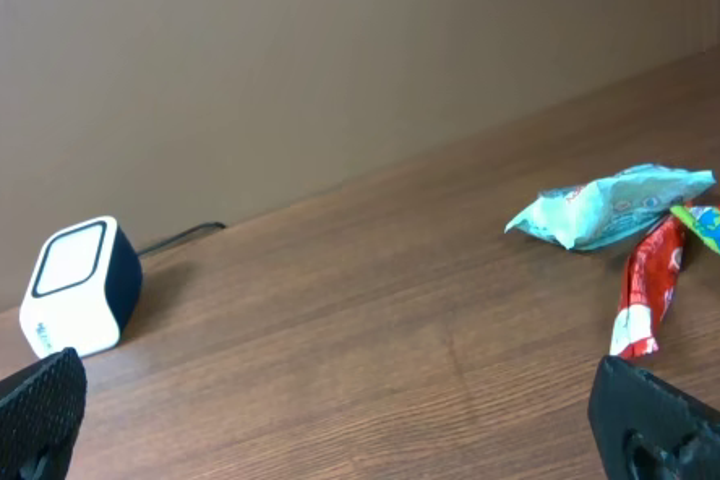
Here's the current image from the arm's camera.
[INFO] forward distance from the fingertips along the tool axis to the teal packet near [589, 214]: 24.6cm
[INFO] the red packet near [654, 263] left or right of hand: right
[INFO] the teal packet near [589, 214] offset from gripper (L/R): 17.0cm right
[INFO] the red packet near [654, 263] depth from viewpoint: 33.3cm
